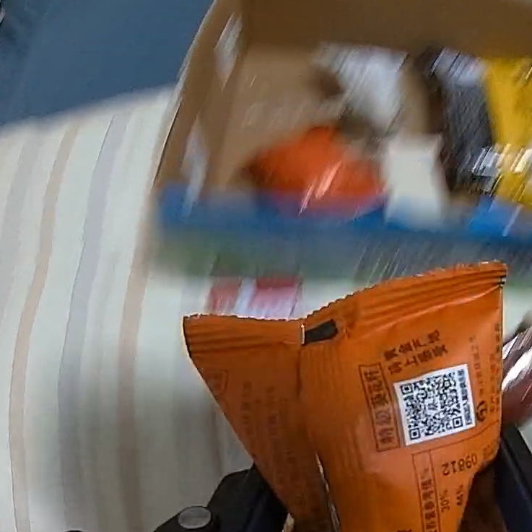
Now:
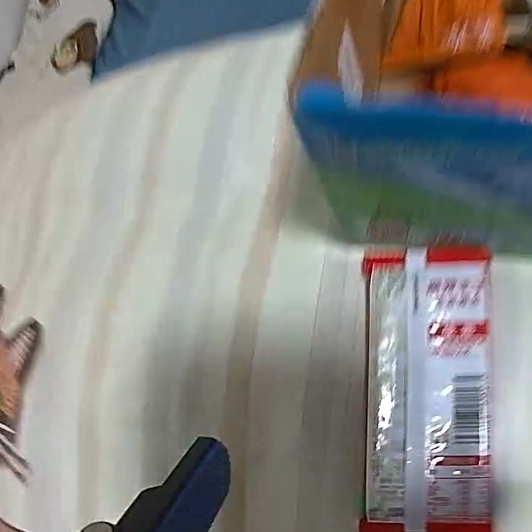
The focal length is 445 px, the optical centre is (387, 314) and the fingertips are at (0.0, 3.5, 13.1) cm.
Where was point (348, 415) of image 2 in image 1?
[203, 427]
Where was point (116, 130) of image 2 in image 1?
[11, 190]
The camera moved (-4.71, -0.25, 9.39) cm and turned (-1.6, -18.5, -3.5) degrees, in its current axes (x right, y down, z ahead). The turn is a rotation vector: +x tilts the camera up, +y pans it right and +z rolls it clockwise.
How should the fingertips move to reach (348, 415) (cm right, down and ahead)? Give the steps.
Match in image 1: (203, 427)
Lens distortion: too large to triangulate
Depth by eye ~ 19.1 cm
Right of the camera = (x - centre x) * depth / focal length = (348 - 387) * 19.1 / 445 = -1.7 cm
Down from the camera = (y - centre y) * depth / focal length = (415 - 314) * 19.1 / 445 = 4.3 cm
Offset = (right, down, depth) - fingertips = (-1.7, 4.3, 19.1) - (0.0, 3.5, 13.1) = (-1.7, 0.8, 6.0) cm
If I closed now, would that point be between the fingertips? no
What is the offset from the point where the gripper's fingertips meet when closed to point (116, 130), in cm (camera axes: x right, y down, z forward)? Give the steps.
Match in image 1: (11, 190)
Lens distortion: too large to triangulate
Depth by eye ~ 22.6 cm
Right of the camera ~ -17.3 cm
Down from the camera ~ -11.7 cm
Offset = (right, down, depth) - fingertips = (-17.3, -11.7, 22.6) - (0.0, 3.5, 13.1) = (-17.3, -15.2, 9.5) cm
If I closed now, would that point be between the fingertips? no
